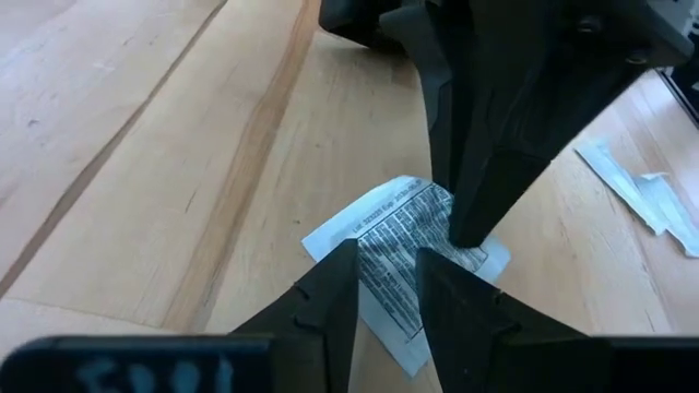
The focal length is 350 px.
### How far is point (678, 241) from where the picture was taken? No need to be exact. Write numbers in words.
Eighteen centimetres

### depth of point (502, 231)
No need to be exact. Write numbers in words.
Fourteen centimetres

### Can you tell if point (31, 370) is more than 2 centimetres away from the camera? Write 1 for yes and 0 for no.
1

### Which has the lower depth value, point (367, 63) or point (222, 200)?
Point (222, 200)

